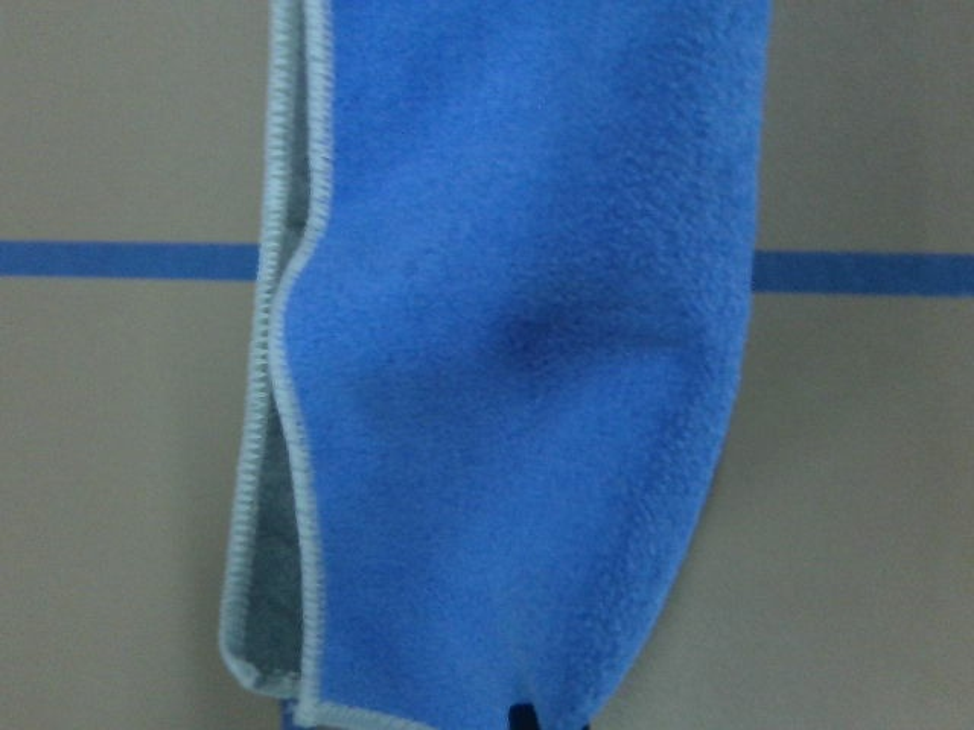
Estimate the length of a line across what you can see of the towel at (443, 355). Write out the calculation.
Real size ≈ 12.7 cm
Edge pixels: (252, 339), (737, 380)
Apparent size = √((737 - 252)² + (380 - 339)²) = 487 px
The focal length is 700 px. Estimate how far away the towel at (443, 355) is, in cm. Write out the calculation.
Distance from the camera = focal length · real size / apparent size = 700 · 12.7 / 487 = 18.3 cm
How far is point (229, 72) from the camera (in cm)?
18.9
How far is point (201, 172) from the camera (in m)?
0.193
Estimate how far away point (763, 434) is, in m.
0.177
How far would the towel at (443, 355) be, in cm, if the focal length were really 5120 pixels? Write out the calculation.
Distance from the camera = focal length · real size / apparent size = 5120 · 12.7 / 487 = 133.5 cm
